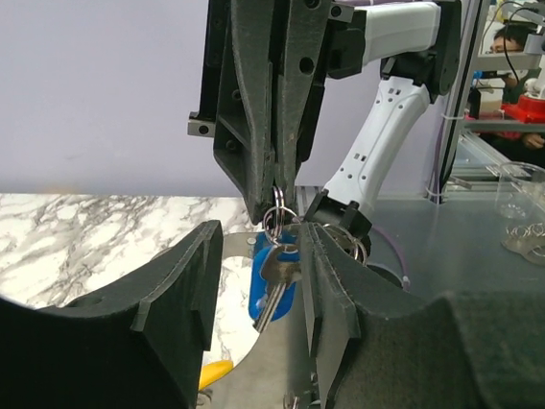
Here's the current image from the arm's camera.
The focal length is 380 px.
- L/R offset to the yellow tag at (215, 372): Left: 0.065 m.
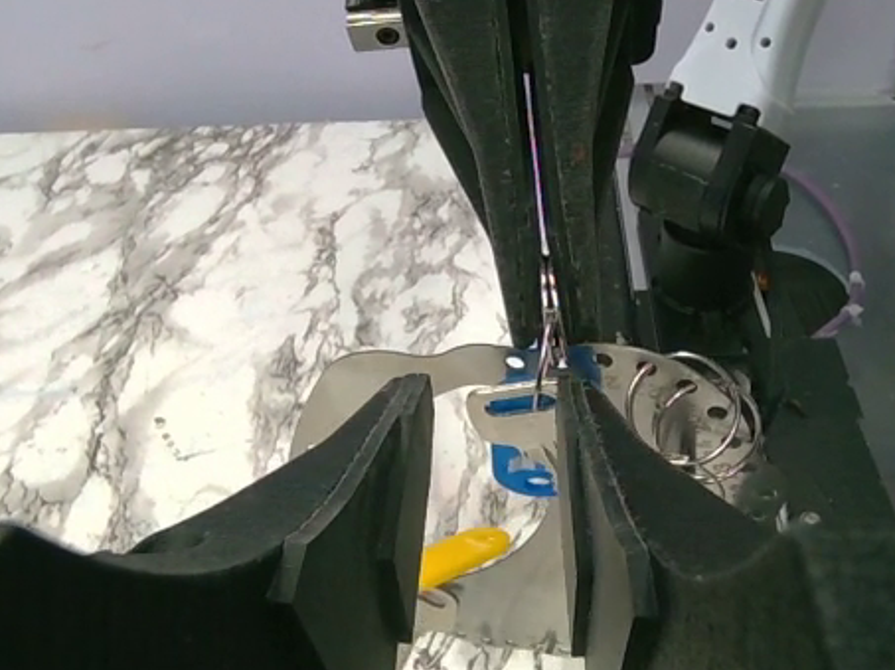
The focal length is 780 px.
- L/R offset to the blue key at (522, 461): Right: 0.005 m.
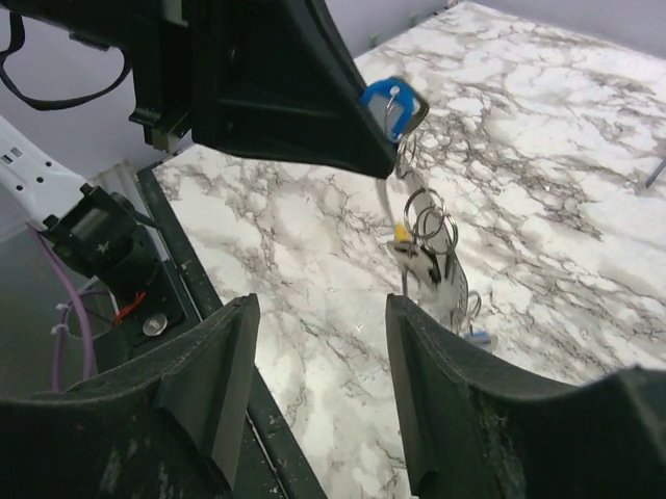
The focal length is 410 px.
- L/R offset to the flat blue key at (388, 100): Right: 0.028 m.
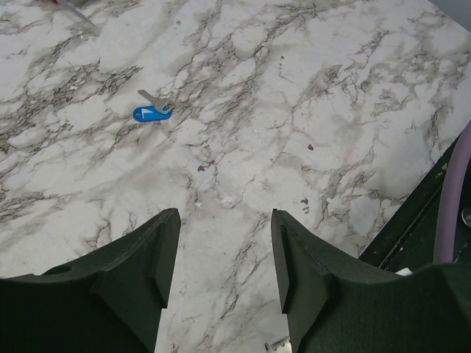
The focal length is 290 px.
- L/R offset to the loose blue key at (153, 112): Left: 0.102 m.
